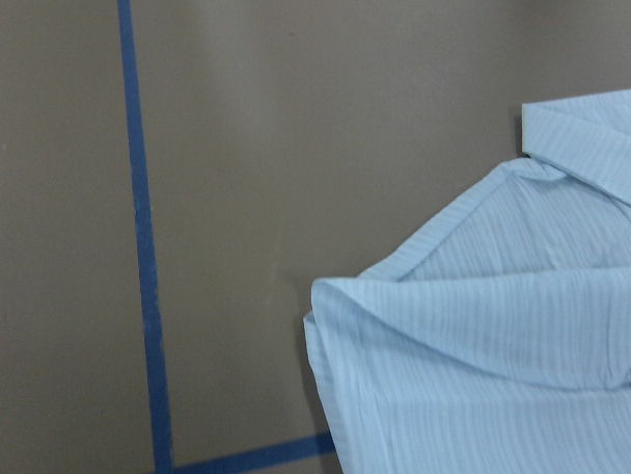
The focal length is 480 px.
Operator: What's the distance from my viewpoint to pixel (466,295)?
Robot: 0.258 m or so.
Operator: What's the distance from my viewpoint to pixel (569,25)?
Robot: 0.367 m or so.
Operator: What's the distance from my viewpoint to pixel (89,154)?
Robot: 0.316 m or so.
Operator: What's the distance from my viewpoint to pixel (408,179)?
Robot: 0.310 m or so.
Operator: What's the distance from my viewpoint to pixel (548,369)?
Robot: 0.252 m or so.
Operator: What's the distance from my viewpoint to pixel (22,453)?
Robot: 0.242 m or so.
